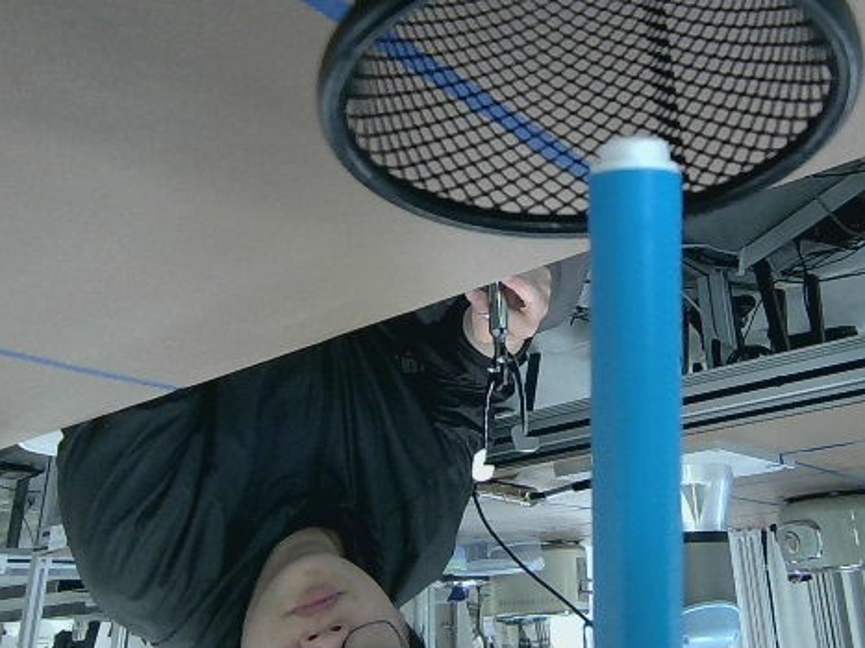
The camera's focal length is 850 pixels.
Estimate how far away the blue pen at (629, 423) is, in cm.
12.4
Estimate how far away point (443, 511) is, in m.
1.029
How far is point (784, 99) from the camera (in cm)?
16.2
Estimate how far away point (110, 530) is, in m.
0.808
